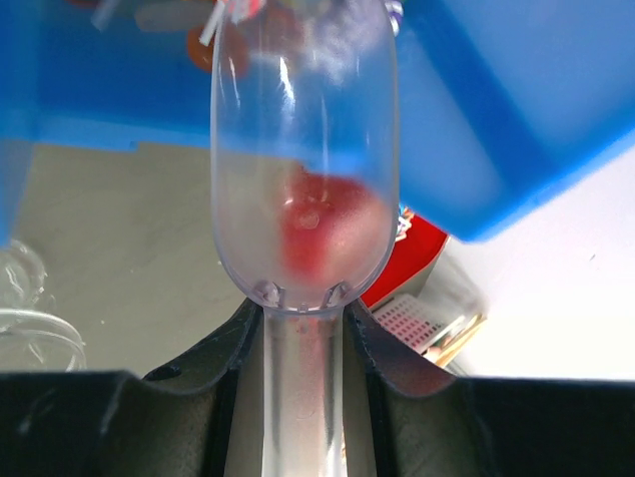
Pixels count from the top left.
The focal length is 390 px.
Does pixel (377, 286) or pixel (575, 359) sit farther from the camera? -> Probably pixel (575, 359).
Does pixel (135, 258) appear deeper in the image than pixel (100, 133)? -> yes
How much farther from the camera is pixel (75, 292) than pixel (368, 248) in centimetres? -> By about 10.3 cm.
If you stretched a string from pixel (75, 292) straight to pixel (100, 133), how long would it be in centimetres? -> Looks like 10.6 cm.
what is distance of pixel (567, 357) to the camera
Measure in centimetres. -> Estimated at 55.8 cm.
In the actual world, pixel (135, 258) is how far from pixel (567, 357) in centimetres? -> About 59.0 cm, straight-line.
